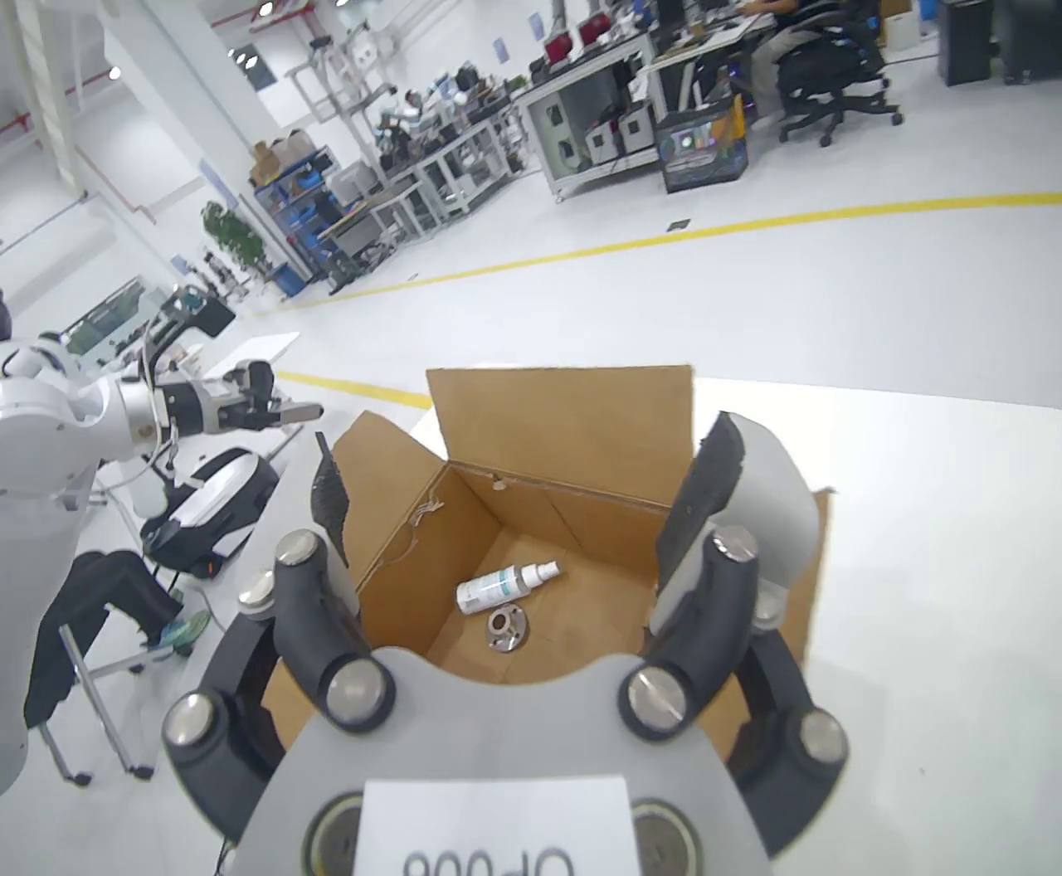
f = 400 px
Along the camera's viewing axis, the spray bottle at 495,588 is 49.4 cm out.
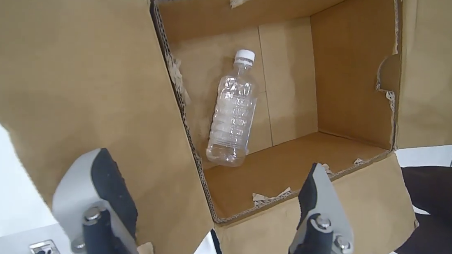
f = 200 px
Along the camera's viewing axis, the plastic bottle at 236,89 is 31.0 cm out.
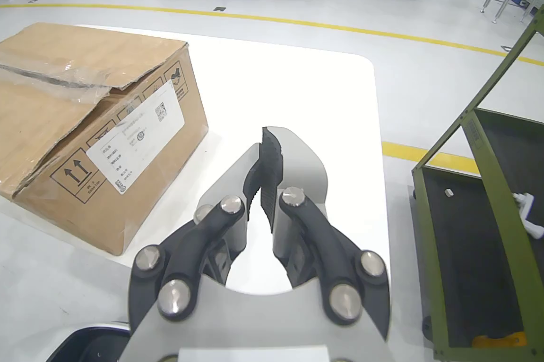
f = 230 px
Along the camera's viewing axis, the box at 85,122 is 20.9 cm out.
